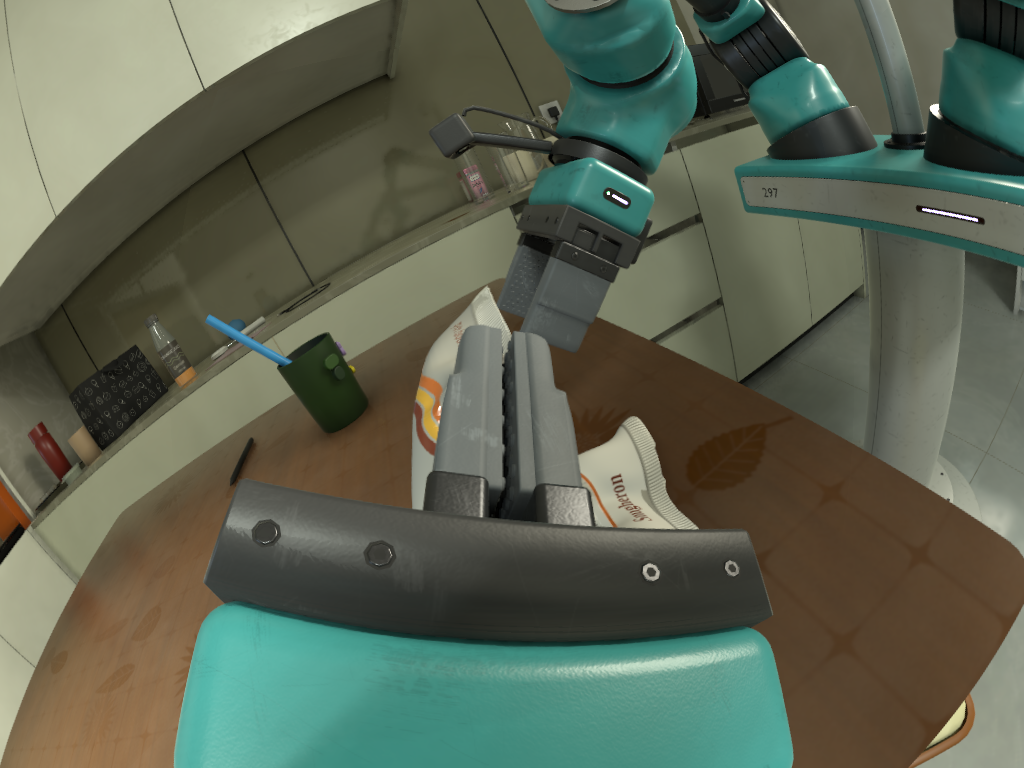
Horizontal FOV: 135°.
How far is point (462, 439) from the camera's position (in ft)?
0.281

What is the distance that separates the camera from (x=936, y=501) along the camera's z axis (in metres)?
0.127

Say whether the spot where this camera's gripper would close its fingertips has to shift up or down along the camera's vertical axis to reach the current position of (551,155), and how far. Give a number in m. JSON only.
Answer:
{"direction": "up", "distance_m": 0.160}

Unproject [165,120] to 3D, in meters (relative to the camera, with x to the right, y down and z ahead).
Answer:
(-0.744, -0.566, 0.601)

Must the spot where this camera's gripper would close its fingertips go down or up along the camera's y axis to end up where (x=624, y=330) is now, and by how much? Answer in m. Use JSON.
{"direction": "up", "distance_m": 0.049}

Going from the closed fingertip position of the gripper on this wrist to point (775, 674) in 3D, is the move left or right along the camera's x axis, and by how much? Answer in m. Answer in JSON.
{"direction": "right", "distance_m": 0.050}

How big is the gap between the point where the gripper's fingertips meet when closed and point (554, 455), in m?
0.048

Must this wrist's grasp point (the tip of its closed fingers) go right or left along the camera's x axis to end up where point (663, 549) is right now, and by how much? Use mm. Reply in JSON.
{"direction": "right", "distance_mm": 32}

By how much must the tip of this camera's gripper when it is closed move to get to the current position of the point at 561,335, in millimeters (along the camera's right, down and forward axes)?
(36, -28, 133)

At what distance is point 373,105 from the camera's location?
1.241 meters

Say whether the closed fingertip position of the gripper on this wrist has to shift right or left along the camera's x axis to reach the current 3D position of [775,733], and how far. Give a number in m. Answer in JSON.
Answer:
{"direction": "right", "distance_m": 0.047}

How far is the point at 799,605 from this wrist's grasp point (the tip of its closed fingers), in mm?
153

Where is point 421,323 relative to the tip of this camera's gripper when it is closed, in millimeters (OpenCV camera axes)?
(-151, -103, 605)

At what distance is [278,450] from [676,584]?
0.577 metres

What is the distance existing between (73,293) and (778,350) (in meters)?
2.665

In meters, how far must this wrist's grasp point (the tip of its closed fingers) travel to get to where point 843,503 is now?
0.174

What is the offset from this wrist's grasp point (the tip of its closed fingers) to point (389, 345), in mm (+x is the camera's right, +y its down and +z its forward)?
(-199, -63, 576)

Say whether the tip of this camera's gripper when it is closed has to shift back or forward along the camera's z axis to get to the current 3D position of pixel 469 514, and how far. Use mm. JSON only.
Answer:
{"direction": "back", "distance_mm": 59}

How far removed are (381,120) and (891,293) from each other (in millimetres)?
1509

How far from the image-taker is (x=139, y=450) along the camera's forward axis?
0.800m
